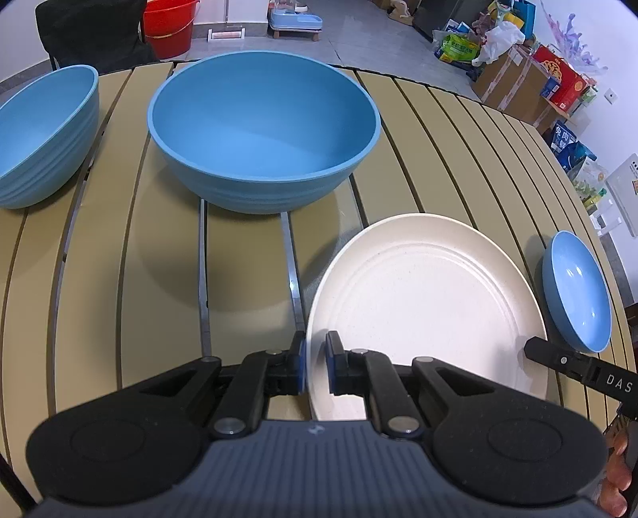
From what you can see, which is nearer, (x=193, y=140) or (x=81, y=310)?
(x=81, y=310)

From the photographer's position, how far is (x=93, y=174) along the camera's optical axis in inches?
7.52

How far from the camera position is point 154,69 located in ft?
0.864

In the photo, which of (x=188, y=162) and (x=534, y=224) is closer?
(x=188, y=162)

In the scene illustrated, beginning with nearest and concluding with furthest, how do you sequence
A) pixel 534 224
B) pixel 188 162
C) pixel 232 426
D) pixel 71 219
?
pixel 232 426
pixel 188 162
pixel 71 219
pixel 534 224

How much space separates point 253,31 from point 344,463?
5.968 feet

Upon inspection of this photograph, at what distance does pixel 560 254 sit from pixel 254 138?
0.341 m

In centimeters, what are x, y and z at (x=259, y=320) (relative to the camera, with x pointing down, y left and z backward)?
(3.3, 3.6, -17.5)

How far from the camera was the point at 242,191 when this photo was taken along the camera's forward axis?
0.140 meters

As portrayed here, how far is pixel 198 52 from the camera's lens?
110.7cm

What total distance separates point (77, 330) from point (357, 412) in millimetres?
182

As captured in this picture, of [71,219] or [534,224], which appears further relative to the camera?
[534,224]

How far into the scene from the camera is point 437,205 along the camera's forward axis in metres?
0.251

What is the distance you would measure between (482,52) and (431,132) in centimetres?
180.2

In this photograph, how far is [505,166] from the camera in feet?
1.053

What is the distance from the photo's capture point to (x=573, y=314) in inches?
9.32

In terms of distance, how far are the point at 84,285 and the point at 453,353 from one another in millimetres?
256

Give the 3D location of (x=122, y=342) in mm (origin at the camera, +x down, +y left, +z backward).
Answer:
(46, 120, -148)

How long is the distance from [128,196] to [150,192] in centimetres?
2.0

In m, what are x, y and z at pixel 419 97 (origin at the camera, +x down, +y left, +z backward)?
(-0.230, -0.136, -0.341)

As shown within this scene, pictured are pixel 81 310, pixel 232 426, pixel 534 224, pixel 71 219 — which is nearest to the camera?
pixel 232 426

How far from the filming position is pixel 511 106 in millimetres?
1297

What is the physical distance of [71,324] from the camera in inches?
5.60
